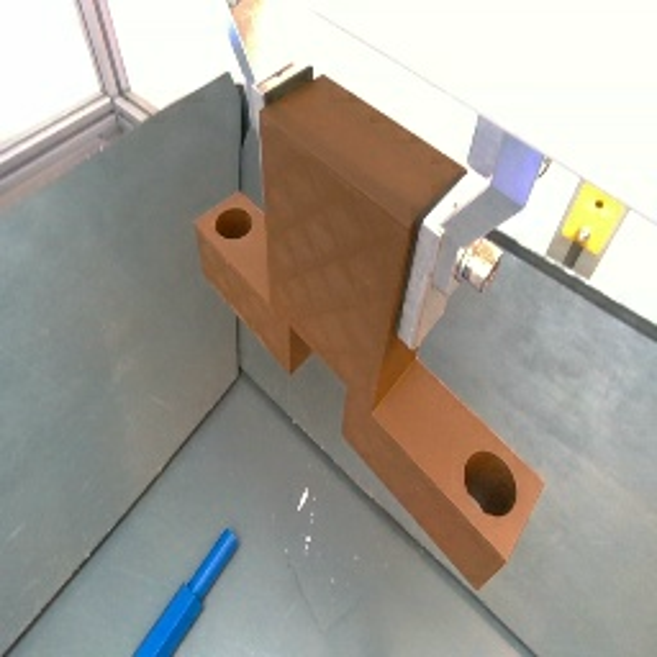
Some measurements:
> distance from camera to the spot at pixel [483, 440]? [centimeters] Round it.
16 centimeters
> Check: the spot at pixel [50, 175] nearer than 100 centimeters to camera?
yes
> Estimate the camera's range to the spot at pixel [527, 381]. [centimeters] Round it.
31 centimeters
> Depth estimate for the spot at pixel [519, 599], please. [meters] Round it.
0.31 meters
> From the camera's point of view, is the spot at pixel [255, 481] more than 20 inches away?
no
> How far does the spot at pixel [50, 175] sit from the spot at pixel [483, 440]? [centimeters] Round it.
78 centimeters
